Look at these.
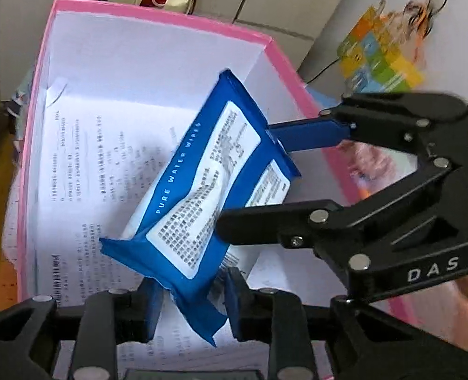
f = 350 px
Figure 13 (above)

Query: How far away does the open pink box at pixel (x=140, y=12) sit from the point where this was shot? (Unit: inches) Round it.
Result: 10
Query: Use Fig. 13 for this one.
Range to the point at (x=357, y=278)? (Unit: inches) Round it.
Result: 4
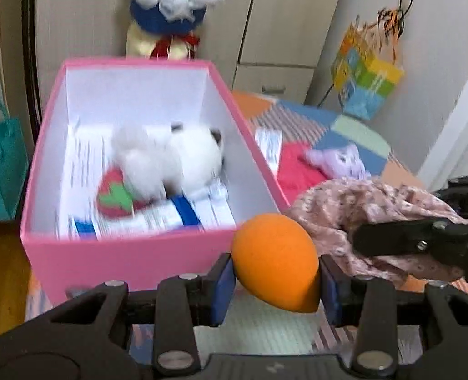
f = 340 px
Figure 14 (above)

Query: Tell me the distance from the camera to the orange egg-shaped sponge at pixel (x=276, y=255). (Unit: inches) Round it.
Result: 5
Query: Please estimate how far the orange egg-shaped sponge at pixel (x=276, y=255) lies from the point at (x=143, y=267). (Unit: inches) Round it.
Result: 6
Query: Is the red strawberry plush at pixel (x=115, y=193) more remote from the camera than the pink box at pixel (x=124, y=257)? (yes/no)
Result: Yes.
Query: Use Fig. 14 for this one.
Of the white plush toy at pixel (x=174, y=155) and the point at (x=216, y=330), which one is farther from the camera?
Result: white plush toy at pixel (x=174, y=155)
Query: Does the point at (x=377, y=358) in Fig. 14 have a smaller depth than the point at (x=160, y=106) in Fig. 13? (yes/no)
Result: Yes.
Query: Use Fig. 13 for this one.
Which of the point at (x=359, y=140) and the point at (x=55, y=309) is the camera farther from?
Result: point at (x=359, y=140)
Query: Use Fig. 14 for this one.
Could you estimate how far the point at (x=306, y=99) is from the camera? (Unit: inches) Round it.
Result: 57
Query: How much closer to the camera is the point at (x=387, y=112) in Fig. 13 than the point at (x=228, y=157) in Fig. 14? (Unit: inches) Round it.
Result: 8
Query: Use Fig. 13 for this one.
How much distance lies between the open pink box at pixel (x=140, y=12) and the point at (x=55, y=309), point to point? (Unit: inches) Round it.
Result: 10
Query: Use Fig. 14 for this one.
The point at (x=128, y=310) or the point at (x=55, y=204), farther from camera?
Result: point at (x=55, y=204)
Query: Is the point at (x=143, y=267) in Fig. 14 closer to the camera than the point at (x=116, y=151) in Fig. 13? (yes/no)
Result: Yes.
